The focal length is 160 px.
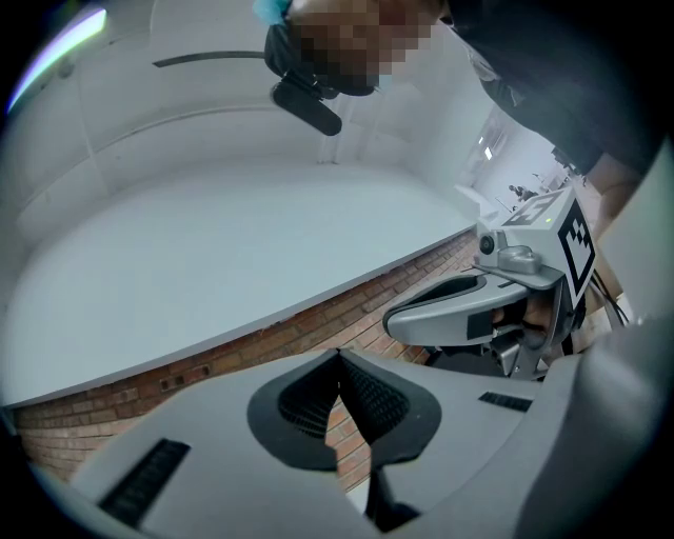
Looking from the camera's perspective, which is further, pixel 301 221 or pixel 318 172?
pixel 318 172

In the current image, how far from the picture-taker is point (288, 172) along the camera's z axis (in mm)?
1185

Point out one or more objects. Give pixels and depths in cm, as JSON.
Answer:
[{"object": "ceiling", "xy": [232, 243], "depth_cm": 61.3}]

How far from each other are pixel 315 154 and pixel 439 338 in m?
2.143

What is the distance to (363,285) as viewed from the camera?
0.808 m

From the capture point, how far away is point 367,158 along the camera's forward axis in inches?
80.15

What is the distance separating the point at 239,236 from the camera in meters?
0.646

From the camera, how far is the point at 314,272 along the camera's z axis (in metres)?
0.632

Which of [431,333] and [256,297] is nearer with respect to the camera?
[431,333]

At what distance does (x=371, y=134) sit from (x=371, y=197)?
138.5cm

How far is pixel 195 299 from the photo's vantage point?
1.422 feet

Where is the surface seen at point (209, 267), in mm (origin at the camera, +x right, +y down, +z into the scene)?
(-494, -9, 517)

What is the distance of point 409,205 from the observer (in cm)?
133.2

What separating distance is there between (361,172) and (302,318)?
1691 mm

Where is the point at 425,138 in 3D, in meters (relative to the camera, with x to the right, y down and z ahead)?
(1.467, -2.184, 1.973)

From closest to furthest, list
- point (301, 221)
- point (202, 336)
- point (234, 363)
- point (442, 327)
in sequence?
point (442, 327), point (202, 336), point (234, 363), point (301, 221)

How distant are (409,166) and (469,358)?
298.1 centimetres

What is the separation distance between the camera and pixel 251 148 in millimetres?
1251
